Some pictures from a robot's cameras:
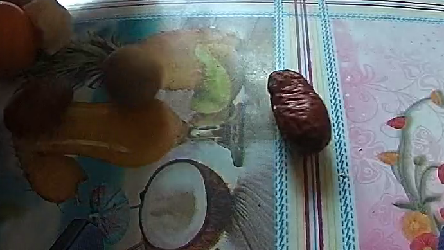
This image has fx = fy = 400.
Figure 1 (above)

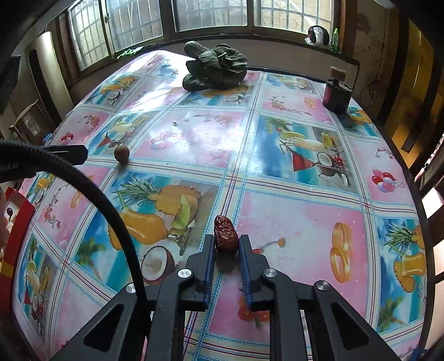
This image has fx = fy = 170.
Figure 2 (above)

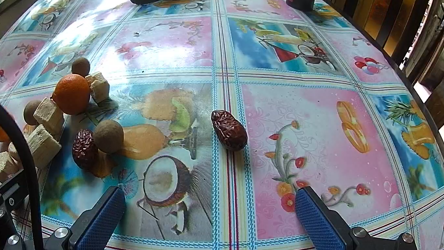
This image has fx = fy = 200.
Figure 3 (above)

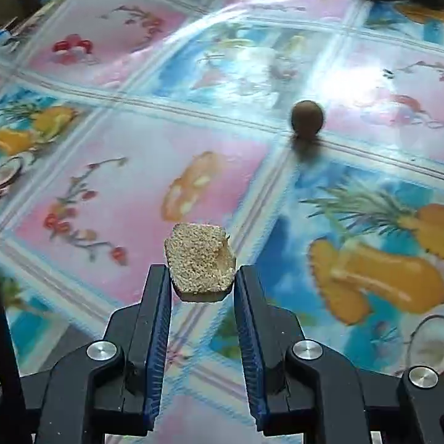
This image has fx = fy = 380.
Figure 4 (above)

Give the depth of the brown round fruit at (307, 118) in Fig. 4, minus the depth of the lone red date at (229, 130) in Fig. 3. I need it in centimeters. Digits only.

8.9

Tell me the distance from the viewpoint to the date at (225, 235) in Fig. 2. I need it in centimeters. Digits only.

12.1

